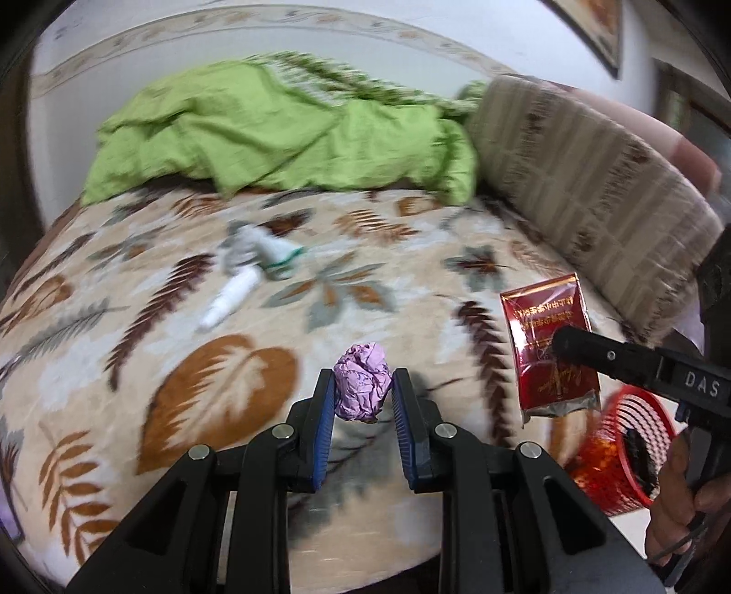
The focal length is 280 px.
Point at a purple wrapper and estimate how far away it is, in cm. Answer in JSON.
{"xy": [361, 370], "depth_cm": 11.2}
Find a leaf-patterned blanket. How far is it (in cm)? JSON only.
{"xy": [156, 275], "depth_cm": 30.2}
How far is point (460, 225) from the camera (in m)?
0.56
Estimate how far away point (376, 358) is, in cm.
11.5
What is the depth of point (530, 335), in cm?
14.5
